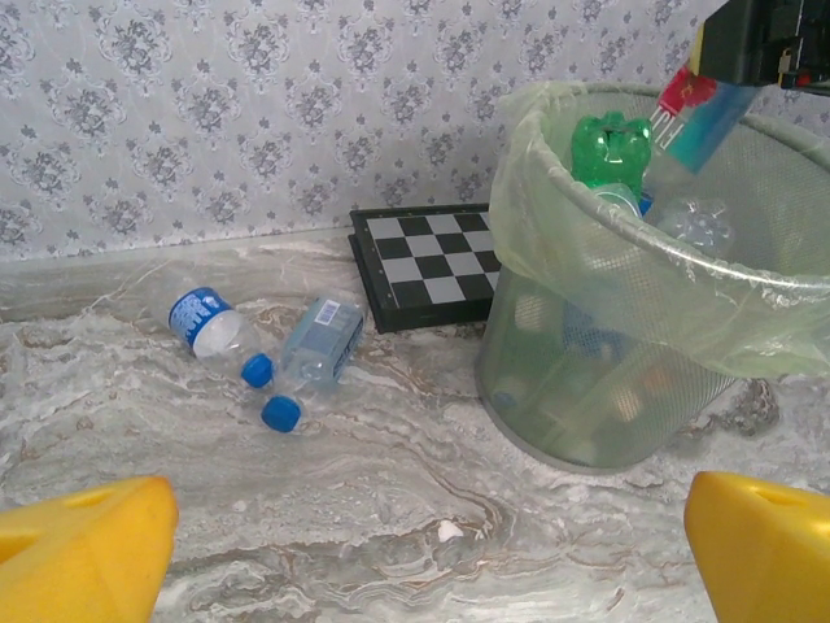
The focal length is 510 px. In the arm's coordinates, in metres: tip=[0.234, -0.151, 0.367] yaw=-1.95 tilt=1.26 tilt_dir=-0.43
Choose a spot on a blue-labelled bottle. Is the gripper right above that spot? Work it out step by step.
Blue-labelled bottle: at (208, 322)
Going straight down, the gripper lands: below the picture
Offset right in the picture ≈ -0.168 m
Offset up in the picture ≈ 0.302 m
Picture right, in the arm's axes = (cos(yaw), sin(yaw)) = (cos(-1.95), sin(-1.95)) = (-0.370, -0.929)
Picture up, in the arm's axes = (-sin(yaw), cos(yaw)) = (0.929, -0.370)
Move = offset right × picture right + offset up × picture up = -0.168 × (-0.370, -0.929) + 0.302 × (0.929, -0.370) = (0.343, 0.044) m
Target = tip + move = (0.234, -0.151) + (0.343, 0.044) = (0.577, -0.107) m
Distance to move = √(0.343² + 0.044²) = 0.346 m
Lined up (within 0.02 m)? 0.346 ≥ 0.02, so no
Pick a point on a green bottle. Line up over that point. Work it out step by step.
Green bottle: at (610, 146)
Going straight down, the gripper lands: below the picture
Offset right in the picture ≈ 0.155 m
Offset up in the picture ≈ 0.336 m
Picture right, in the arm's axes = (cos(yaw), sin(yaw)) = (cos(-1.95), sin(-1.95)) = (-0.370, -0.929)
Picture up, in the arm's axes = (-sin(yaw), cos(yaw)) = (0.929, -0.370)
Move = offset right × picture right + offset up × picture up = 0.155 × (-0.370, -0.929) + 0.336 × (0.929, -0.370) = (0.255, -0.268) m
Target = tip + move = (0.234, -0.151) + (0.255, -0.268) = (0.489, -0.419) m
Distance to move = √(0.255² + (-0.268)²) = 0.370 m
Already lined up (within 0.02 m)? 0.370 ≥ 0.02, so no
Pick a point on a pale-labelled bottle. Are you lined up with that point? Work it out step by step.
Pale-labelled bottle: at (318, 347)
Going straight down, the gripper lands: below the picture
Offset right in the picture ≈ -0.058 m
Offset up in the picture ≈ 0.285 m
Picture right, in the arm's axes = (cos(yaw), sin(yaw)) = (cos(-1.95), sin(-1.95)) = (-0.370, -0.929)
Picture up, in the arm's axes = (-sin(yaw), cos(yaw)) = (0.929, -0.370)
Move = offset right × picture right + offset up × picture up = -0.058 × (-0.370, -0.929) + 0.285 × (0.929, -0.370) = (0.286, -0.052) m
Target = tip + move = (0.234, -0.151) + (0.286, -0.052) = (0.520, -0.203) m
Distance to move = √(0.286² + (-0.052)²) = 0.291 m
Lined up (within 0.02 m)? 0.291 ≥ 0.02, so no
